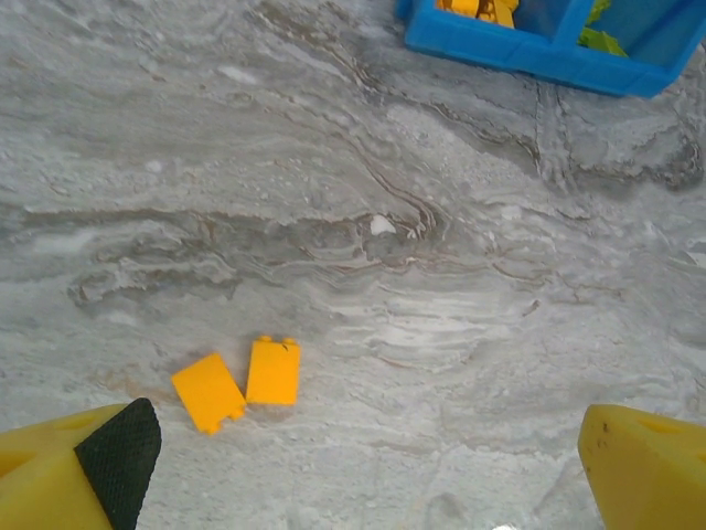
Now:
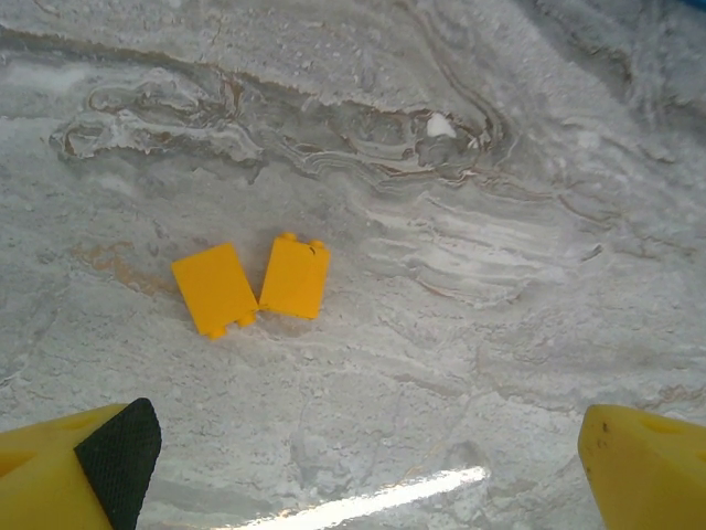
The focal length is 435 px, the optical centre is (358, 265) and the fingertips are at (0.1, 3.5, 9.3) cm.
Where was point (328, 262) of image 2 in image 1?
[300, 354]
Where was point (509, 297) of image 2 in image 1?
[462, 358]
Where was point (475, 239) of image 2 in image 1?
[425, 313]
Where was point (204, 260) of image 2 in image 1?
[197, 368]
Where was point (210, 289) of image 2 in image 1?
[204, 393]
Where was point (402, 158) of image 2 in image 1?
[352, 257]
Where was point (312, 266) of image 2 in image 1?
[287, 360]
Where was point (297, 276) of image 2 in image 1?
[274, 371]
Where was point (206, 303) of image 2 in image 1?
[202, 404]
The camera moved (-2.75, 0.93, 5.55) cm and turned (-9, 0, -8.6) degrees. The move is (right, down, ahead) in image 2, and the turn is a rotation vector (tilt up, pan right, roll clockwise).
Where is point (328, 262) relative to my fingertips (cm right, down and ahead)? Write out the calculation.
In image 1: (300, 354)
Lens distortion: small
Corrected for the turn = (300, 354) rotated by (9, 0, 8.6) degrees = (294, 275)
Parallax in x = 294 - 328 = -34 px
Pixels from centre = 294 - 358 = -64 px
Depth = (focal length × move right - pixels from centre × move ahead) / parallax = (435 × (-2.75) - (-64) × 5.55) / (-34) = (-1196.25 - (-355.2)) / (-34) = -841.05 / (-34) = 24.7 cm
Right of the camera = (x - centre x) × depth / focal length = (328 - 358) × 24.7 / 435 = -1.7 cm
Down from the camera = (y - centre y) × depth / focal length = (262 - 265) × 24.7 / 435 = -0.2 cm
Offset = (right, down, depth) - fingertips = (-1.7, -0.2, 24.7) - (0.1, 3.5, 9.3) = (-1.8, -3.7, 15.4) cm
Between the fingers? no
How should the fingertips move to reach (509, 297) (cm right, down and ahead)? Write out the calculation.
In image 1: (462, 358)
Lens distortion: small
Corrected for the turn = (462, 358) rotated by (9, 0, 8.6) degrees = (450, 303)
Parallax in x = 450 - 509 = -59 px
Pixels from centre = 450 - 358 = 92 px
Depth = (focal length × move right - pixels from centre × move ahead) / parallax = (435 × (-2.75) - 92 × 5.55) / (-59) = (-1196.25 - 510.6) / (-59) = -1706.85 / (-59) = 28.9 cm
Right of the camera = (x - centre x) × depth / focal length = (509 - 358) × 28.9 / 435 = 10.0 cm
Down from the camera = (y - centre y) × depth / focal length = (297 - 265) × 28.9 / 435 = 2.1 cm
Offset = (right, down, depth) - fingertips = (10.0, 2.1, 28.9) - (0.1, 3.5, 9.3) = (9.9, -1.4, 19.6) cm
Between the fingers? no
